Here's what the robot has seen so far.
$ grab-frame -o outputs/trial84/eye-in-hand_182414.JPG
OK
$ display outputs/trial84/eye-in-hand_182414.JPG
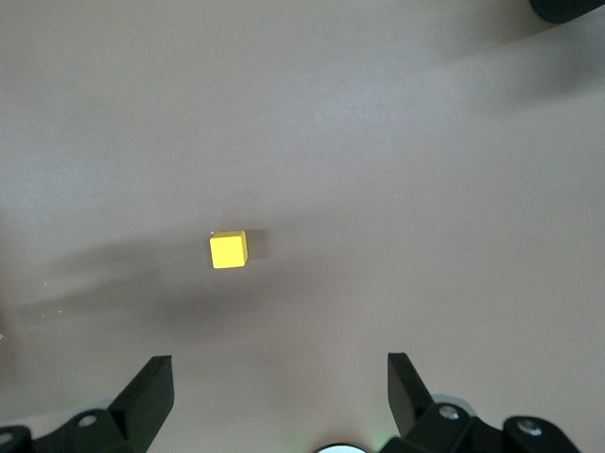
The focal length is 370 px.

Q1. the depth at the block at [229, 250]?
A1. Maybe 55.9 centimetres.

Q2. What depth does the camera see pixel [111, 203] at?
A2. 60.4 centimetres.

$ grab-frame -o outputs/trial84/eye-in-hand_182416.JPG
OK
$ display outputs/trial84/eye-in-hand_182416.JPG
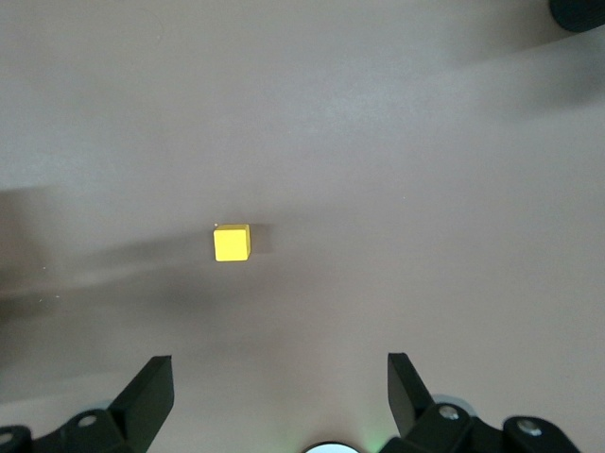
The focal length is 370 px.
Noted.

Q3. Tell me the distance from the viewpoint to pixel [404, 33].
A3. The camera is 54.4 centimetres from pixel [404, 33].

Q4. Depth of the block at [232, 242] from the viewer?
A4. The block at [232, 242] sits about 55.3 centimetres away.

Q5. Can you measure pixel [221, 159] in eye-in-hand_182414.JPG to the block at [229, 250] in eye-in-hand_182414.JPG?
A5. The distance is about 15.0 centimetres.

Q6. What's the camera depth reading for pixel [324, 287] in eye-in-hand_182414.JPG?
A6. I'd estimate 62.8 centimetres.

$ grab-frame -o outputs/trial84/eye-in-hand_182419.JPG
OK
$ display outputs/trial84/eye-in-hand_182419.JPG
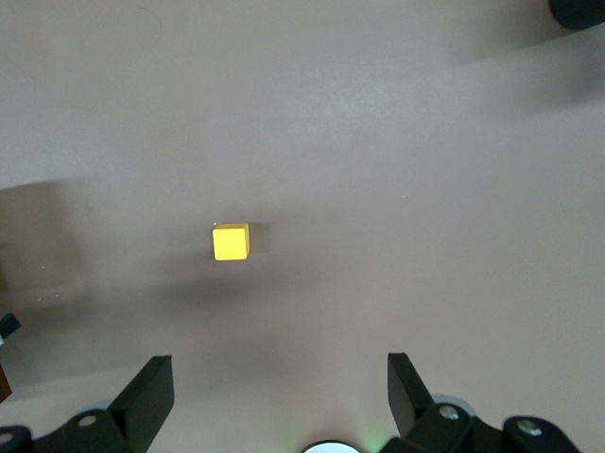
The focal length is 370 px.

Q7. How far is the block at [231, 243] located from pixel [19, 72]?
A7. Looks like 42.1 centimetres.

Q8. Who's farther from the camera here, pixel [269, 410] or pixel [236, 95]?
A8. Pixel [269, 410], by depth.

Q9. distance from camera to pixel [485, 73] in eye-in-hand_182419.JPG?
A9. Maybe 55.2 centimetres.

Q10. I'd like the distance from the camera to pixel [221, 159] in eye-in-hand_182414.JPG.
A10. Looks like 58.9 centimetres.

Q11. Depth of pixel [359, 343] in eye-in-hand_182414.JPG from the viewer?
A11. Somewhere near 64.7 centimetres.

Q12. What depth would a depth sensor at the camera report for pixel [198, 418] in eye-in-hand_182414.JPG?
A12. Approximately 67.9 centimetres.

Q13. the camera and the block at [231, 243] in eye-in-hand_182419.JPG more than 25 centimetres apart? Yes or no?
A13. yes

